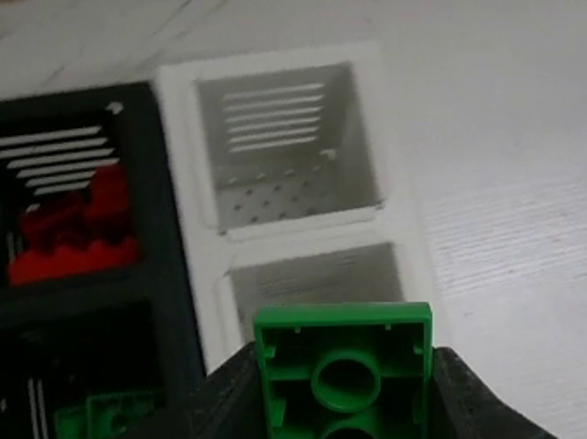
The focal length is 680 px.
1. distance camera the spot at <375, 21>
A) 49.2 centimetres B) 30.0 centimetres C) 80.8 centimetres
A
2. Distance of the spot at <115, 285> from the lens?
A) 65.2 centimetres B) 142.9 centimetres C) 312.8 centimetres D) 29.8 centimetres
D
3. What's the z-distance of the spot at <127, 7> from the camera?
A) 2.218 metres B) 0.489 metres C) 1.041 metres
B
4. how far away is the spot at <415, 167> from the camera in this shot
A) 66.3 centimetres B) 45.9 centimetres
B
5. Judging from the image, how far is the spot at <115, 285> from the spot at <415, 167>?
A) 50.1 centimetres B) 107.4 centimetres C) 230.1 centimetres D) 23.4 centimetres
D
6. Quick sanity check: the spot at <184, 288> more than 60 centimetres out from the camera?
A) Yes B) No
B
